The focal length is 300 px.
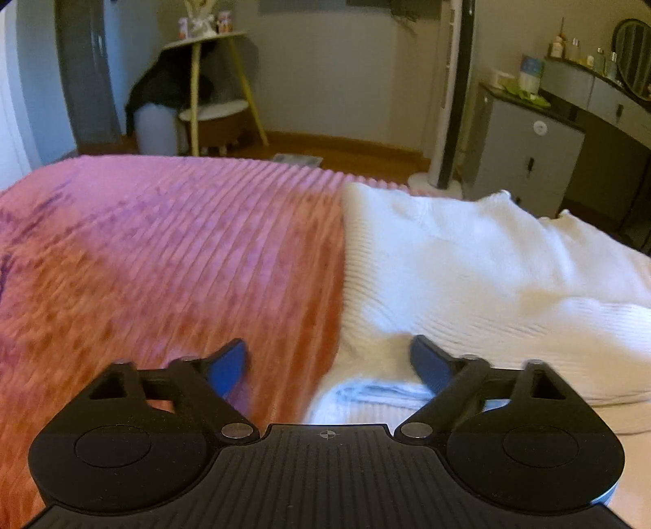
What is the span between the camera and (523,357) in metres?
0.131

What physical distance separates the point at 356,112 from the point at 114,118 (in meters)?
1.915

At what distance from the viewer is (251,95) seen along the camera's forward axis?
1395 millimetres

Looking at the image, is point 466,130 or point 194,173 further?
point 466,130

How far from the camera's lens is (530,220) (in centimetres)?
25.3

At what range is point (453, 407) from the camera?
2.76 inches

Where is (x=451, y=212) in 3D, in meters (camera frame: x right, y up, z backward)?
(0.111, 0.052, -0.250)

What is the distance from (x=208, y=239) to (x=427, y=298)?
167 millimetres

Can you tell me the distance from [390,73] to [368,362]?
152.1 centimetres

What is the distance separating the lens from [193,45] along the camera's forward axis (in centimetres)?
103.7

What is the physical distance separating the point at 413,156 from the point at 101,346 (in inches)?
62.67

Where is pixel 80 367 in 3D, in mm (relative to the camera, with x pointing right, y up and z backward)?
(-159, -62, -143)

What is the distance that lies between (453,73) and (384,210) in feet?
3.651

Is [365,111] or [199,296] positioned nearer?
[199,296]

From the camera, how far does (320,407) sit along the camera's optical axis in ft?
0.389

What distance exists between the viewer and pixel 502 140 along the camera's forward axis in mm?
883

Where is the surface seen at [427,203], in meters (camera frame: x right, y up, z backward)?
(0.088, 0.059, -0.252)

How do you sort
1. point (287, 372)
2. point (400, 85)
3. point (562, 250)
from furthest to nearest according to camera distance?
point (400, 85), point (562, 250), point (287, 372)

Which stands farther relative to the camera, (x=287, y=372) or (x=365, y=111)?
(x=365, y=111)

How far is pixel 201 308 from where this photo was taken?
179 mm

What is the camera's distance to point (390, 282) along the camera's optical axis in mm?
157

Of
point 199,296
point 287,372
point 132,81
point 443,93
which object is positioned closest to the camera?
point 287,372

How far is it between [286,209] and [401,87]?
138.4 cm
